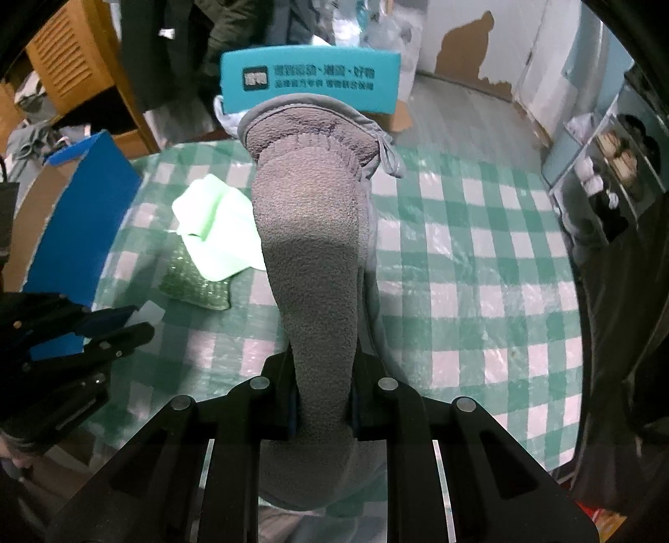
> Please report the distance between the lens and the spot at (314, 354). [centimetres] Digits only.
7.9
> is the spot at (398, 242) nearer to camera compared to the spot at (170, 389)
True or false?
false
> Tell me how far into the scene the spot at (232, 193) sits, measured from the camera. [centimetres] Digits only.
25.9
